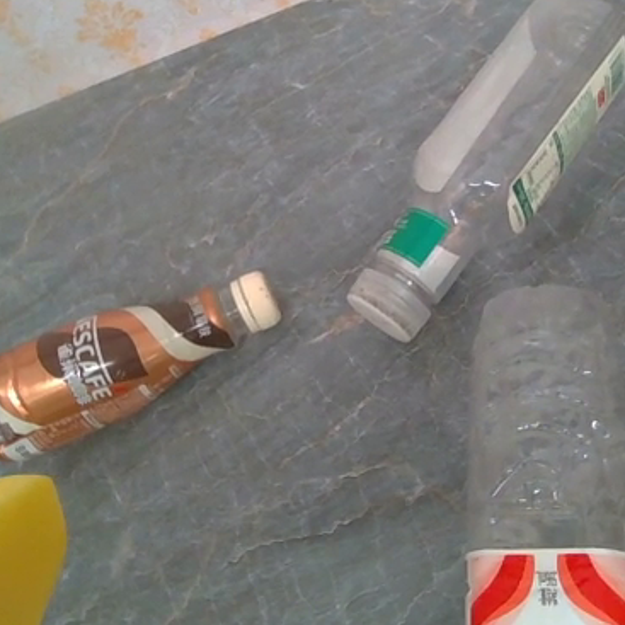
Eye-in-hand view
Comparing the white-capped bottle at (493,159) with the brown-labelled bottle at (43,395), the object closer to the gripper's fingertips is the white-capped bottle.
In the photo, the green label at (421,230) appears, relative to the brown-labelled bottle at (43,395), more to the right.
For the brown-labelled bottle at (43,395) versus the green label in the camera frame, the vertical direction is down.
